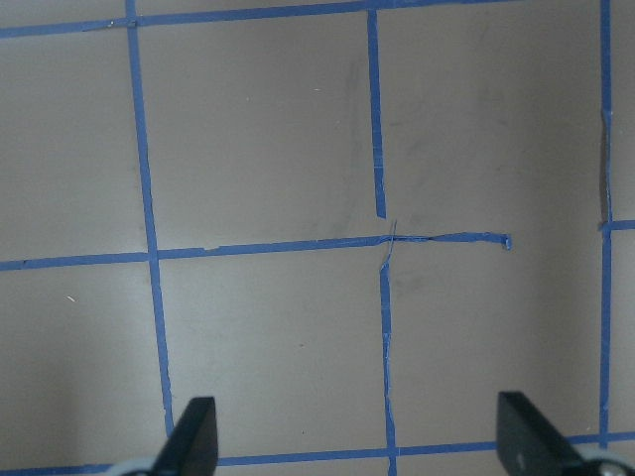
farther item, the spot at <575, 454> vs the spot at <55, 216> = the spot at <55, 216>
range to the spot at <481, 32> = 46.4 centimeters
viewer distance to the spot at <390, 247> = 48.9 centimeters
